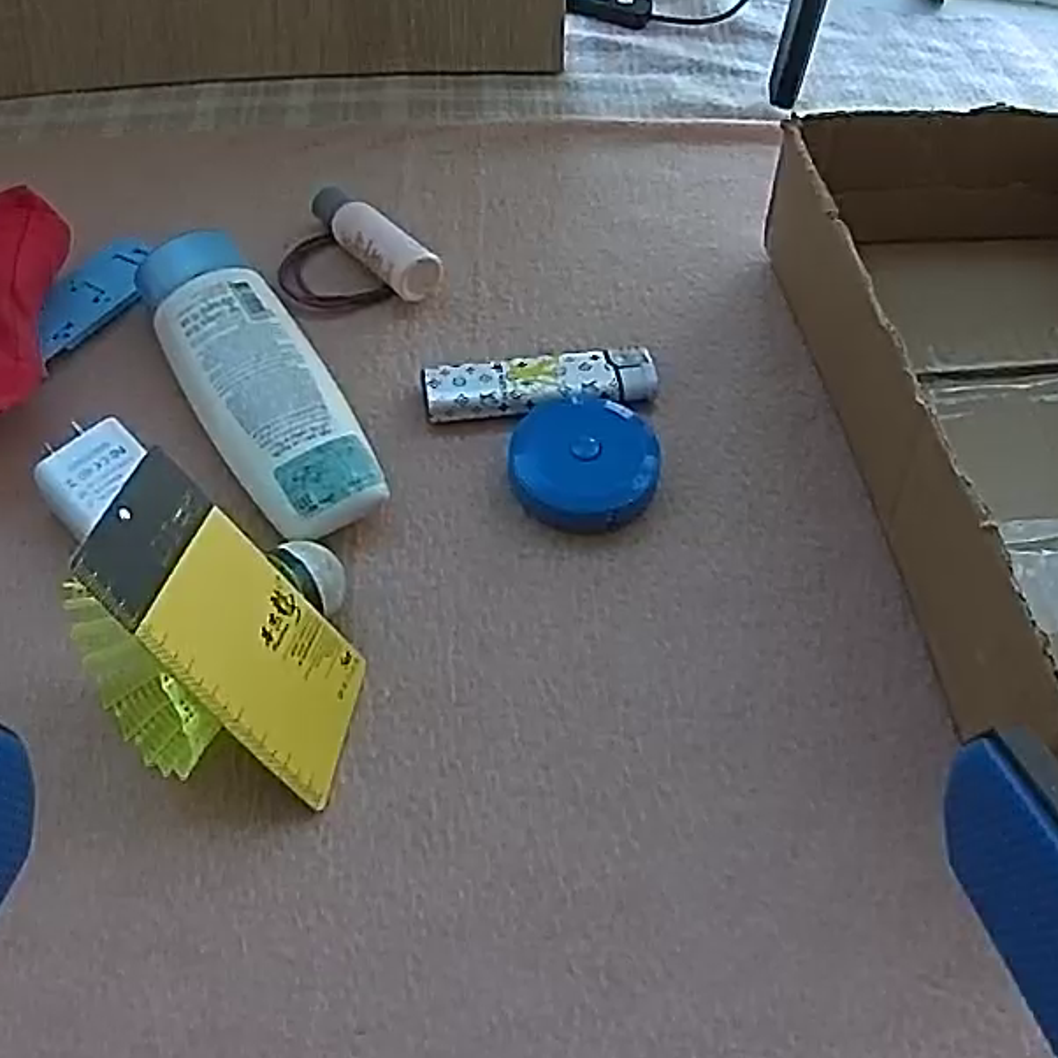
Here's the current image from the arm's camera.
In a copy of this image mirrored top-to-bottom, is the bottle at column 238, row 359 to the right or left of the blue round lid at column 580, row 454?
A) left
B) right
A
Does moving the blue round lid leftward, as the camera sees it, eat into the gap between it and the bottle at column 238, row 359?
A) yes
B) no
A
